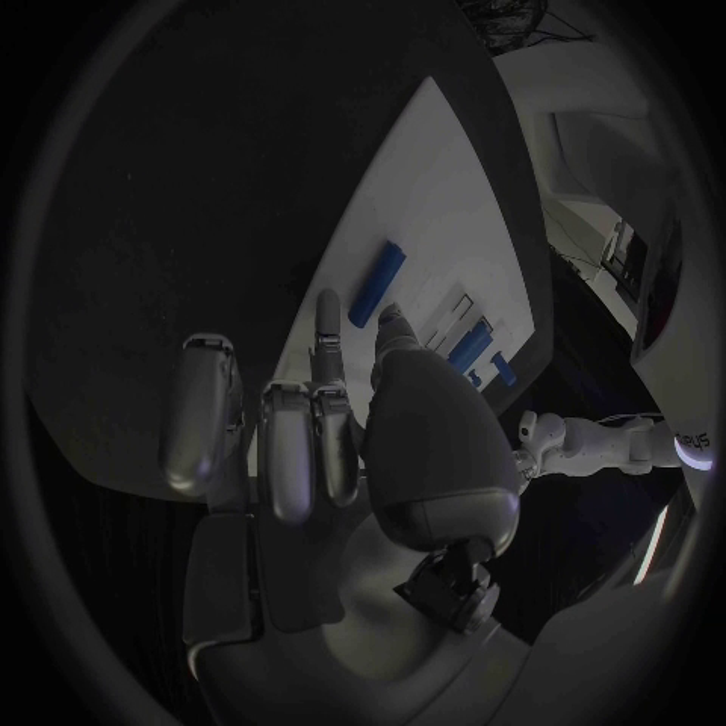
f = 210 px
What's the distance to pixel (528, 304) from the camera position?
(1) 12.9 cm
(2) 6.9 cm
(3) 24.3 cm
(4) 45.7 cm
(3) 24.3 cm
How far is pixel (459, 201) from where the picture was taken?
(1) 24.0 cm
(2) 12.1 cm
(2) 12.1 cm
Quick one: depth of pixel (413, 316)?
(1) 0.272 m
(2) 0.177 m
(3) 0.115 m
(2) 0.177 m
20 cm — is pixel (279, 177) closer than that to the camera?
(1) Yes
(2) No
(1) Yes
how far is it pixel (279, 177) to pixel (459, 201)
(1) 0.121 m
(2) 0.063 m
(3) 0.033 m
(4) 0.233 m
(1) 0.121 m
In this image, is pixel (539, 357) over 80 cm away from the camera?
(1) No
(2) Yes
(1) No
